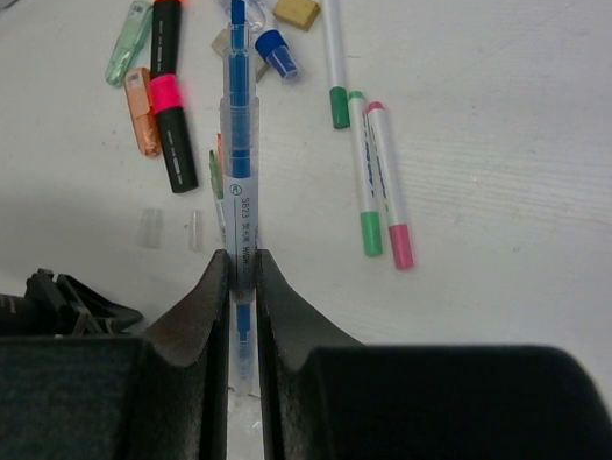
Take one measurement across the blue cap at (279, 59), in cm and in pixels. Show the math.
Real size: about 4.3 cm
Opposite edges: (263, 33), (291, 78)
Size in pixels = sqrt((291 - 263)^2 + (78 - 33)^2) = 53 px
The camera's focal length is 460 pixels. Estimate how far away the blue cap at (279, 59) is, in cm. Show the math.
Distance = focal length * real size / size in pixels = 460 * 4.3 / 53 = 37.3 cm
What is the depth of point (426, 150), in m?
0.326
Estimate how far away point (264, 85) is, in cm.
38.2
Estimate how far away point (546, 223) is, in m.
0.292
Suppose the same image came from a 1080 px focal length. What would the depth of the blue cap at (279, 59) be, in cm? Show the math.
Distance = focal length * real size / size in pixels = 1080 * 4.3 / 53 = 87.6 cm
